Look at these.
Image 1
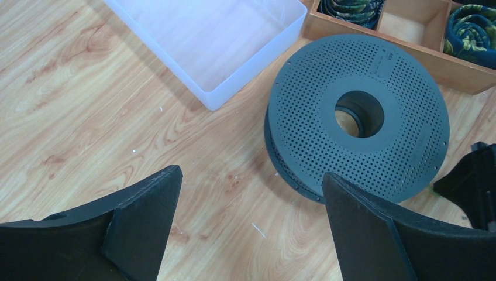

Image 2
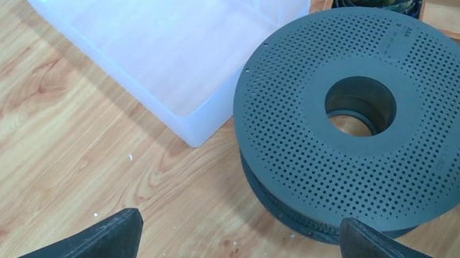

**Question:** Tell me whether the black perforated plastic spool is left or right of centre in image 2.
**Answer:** Right

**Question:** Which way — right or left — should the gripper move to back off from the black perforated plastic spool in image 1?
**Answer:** Left

